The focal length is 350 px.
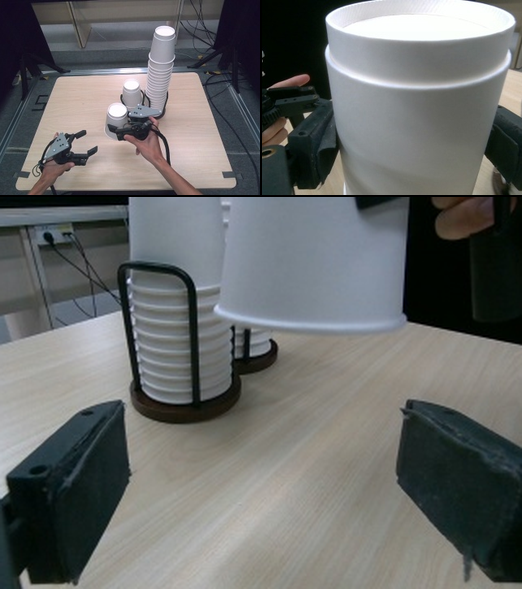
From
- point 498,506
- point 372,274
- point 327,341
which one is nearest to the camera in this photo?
point 498,506

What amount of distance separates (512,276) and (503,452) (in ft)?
0.539

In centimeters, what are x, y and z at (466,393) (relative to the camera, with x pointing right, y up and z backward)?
(20.2, -0.1, -36.5)

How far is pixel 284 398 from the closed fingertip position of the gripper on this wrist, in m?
0.228

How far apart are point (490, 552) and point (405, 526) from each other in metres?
0.161

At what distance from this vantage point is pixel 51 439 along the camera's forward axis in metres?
0.072

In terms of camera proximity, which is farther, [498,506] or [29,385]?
[29,385]

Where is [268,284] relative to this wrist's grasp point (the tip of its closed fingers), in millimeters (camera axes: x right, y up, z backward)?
(1, 49, -27)

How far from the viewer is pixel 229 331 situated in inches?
11.69

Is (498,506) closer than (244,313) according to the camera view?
Yes

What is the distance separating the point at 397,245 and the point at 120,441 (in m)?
0.127

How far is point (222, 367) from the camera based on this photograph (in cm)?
30.1

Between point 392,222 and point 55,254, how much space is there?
1495mm

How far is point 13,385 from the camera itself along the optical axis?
1.097ft

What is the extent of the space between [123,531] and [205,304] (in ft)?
0.536

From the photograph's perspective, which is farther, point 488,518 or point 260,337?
point 260,337

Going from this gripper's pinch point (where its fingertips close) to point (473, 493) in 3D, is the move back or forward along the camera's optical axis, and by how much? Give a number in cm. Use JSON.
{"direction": "back", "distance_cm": 3.8}

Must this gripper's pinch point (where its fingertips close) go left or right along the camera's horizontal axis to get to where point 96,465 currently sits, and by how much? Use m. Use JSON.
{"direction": "left", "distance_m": 0.038}

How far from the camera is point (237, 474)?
0.249 m

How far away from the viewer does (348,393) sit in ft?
1.163

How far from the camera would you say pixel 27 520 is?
0.196 feet

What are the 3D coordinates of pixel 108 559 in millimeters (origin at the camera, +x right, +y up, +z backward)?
(-83, -90, -186)

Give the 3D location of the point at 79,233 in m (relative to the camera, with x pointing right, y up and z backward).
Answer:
(-0.703, 0.615, -1.302)

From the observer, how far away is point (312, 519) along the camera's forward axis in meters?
0.219

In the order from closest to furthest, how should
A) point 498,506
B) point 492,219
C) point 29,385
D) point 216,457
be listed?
point 498,506 → point 492,219 → point 216,457 → point 29,385

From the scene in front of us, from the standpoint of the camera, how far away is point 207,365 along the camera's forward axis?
0.286 metres
